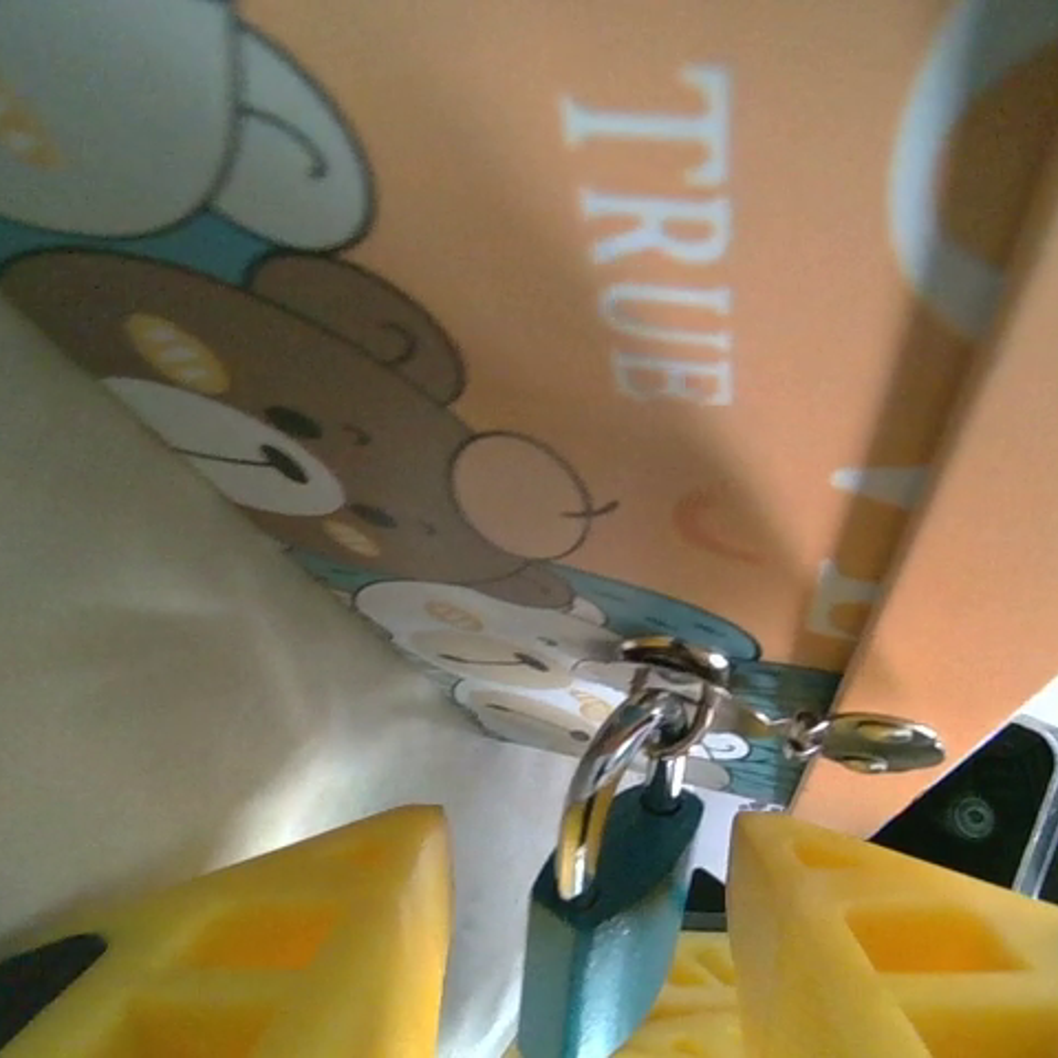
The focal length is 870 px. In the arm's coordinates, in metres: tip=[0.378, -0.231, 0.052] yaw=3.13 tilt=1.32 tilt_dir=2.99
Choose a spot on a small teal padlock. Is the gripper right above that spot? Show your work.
Small teal padlock: pixel (609, 891)
Spot straight below the gripper: (590, 852)
Error right in the image ≈ -0.002 m
Error up in the image ≈ -0.002 m
Image right, in the arm's axes = (cos(yaw), sin(yaw)) = (cos(3.13), sin(3.13)) = (-1.000, 0.012)
Image up, in the arm's axes = (-sin(yaw), cos(yaw)) = (-0.012, -1.000)
Move = error right × image right + error up × image up = -0.002 × (-1.000, 0.012) + (-0.002) × (-0.012, -1.000) = (0.002, 0.002) m
Goal = tip + move = (0.378, -0.231) + (0.002, 0.002) = (0.380, -0.229) m
Distance to move = √(0.002² + 0.002²) = 0.003 m
Lined up (within 0.02 m)? 0.003 < 0.02, so yes
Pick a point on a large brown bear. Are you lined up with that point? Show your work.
Large brown bear: pixel (305, 386)
Spot straight below the gripper: (590, 852)
Error right in the image ≈ -0.009 m
Error up in the image ≈ 0.056 m
Image right, in the arm's axes = (cos(yaw), sin(yaw)) = (cos(3.13), sin(3.13)) = (-1.000, 0.012)
Image up, in the arm's axes = (-sin(yaw), cos(yaw)) = (-0.012, -1.000)
Move = error right × image right + error up × image up = -0.009 × (-1.000, 0.012) + 0.056 × (-0.012, -1.000) = (0.008, -0.056) m
Goal = tip + move = (0.378, -0.231) + (0.008, -0.056) = (0.386, -0.287) m
Distance to move = √(0.008² + (-0.056)²) = 0.057 m
Lined up (within 0.02 m)? 0.057 ≥ 0.02, so no
